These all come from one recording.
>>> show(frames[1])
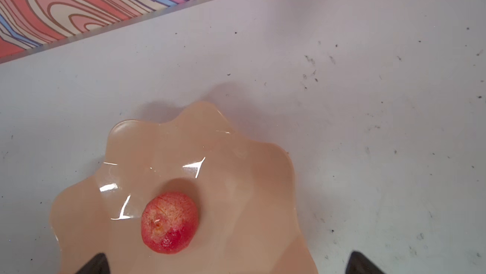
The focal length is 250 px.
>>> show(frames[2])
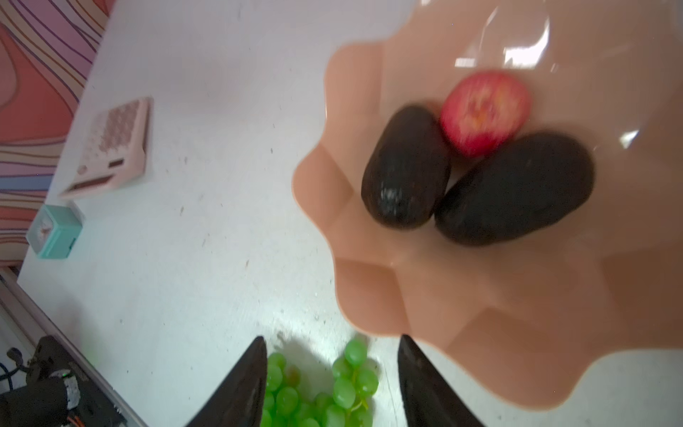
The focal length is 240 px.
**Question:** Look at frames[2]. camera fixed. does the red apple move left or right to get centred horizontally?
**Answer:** left

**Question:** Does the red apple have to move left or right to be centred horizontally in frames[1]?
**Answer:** right

